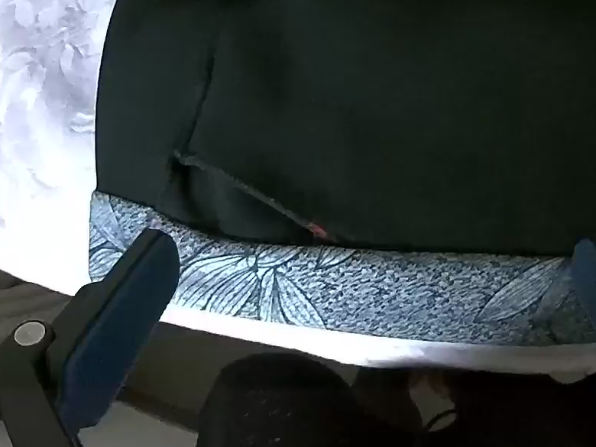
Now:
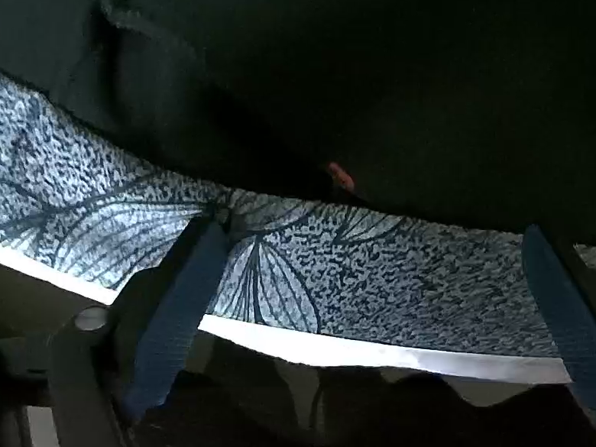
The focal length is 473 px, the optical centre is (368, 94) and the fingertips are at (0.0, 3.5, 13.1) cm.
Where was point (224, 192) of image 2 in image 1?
[252, 245]
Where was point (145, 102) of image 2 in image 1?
[208, 203]
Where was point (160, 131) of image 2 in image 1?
[218, 218]
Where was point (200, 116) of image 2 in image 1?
[238, 206]
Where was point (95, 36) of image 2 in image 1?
[174, 171]
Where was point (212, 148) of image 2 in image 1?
[247, 223]
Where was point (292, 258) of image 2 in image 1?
[295, 281]
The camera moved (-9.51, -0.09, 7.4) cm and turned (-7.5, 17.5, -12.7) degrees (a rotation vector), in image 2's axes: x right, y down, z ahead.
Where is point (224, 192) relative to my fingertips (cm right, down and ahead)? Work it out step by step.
In image 1: (252, 245)
Lens distortion: small
With the camera's turn undone = (252, 245) rotated by (7.5, -17.5, 12.7) degrees = (60, 147)
Shift in x = 60 - 224 = -164 px
Pixels from centre = 60 - 368 = -308 px
Depth = (focal length * move right - pixels from centre * move ahead) / shift = (473 * (-9.51) - (-308) * 7.4) / (-164) = (-4498.23 - (-2279.2)) / (-164) = -2219.03 / (-164) = 13.5 cm
Right of the camera ~ -4.3 cm
Down from the camera ~ 2.9 cm
Offset = (right, down, depth) - fingertips = (-4.3, 2.9, 13.5) - (0.0, 3.5, 13.1) = (-4.3, -0.6, 0.4) cm
Between the fingers? maybe
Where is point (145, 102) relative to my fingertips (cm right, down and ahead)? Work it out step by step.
In image 1: (208, 203)
Lens distortion: significant, but it mostly cancels in the depth
With the camera's turn undone = (208, 203) rotated by (7.5, -17.5, 12.7) degrees = (10, 92)
Shift in x = 10 - 145 = -135 px
Pixels from centre = 10 - 368 = -358 px
Depth = (focal length * move right - pixels from centre * move ahead) / shift = (473 * (-9.51) - (-358) * 7.4) / (-135) = (-4498.23 - (-2649.2)) / (-135) = -1849.03 / (-135) = 13.7 cm
Right of the camera ~ -7.0 cm
Down from the camera ~ 0.3 cm
Offset = (right, down, depth) - fingertips = (-7.0, 0.3, 13.7) - (0.0, 3.5, 13.1) = (-7.0, -3.2, 0.6) cm
Between the fingers? no
